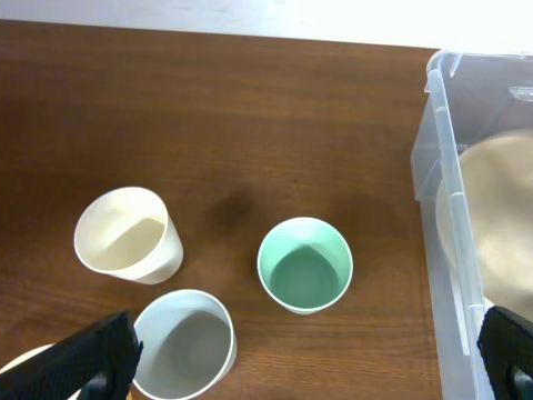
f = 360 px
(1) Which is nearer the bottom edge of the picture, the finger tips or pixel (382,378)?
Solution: pixel (382,378)
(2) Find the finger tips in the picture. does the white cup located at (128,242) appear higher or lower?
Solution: higher
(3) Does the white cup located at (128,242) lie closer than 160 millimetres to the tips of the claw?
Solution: no
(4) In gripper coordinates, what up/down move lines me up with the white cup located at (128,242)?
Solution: 113 millimetres down
